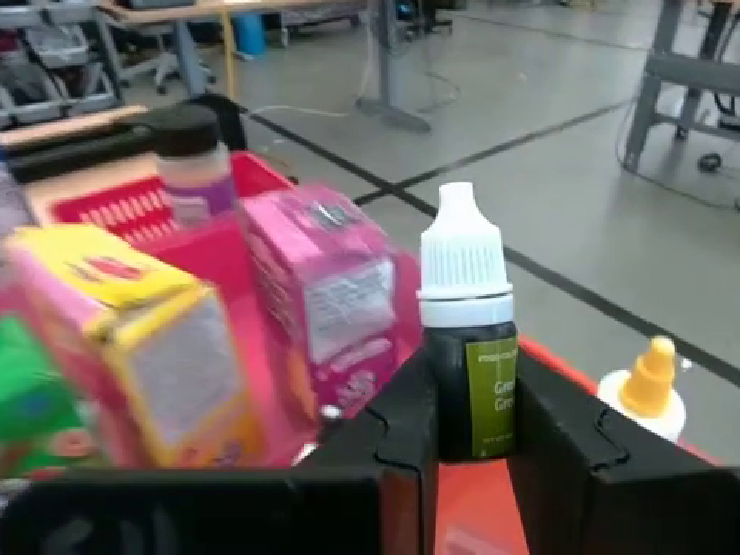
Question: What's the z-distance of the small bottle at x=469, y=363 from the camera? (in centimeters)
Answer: I'd say 8.1 cm.

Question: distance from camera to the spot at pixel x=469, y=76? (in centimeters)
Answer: It's 376.4 cm away.

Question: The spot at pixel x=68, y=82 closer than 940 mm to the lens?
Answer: no

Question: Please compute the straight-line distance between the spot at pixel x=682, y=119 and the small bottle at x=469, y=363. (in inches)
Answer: Somewhere around 107.8 in.

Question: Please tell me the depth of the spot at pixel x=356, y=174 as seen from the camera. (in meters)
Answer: About 2.477 m from the camera.

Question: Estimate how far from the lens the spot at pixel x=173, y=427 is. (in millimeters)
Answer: The depth is 184 mm.

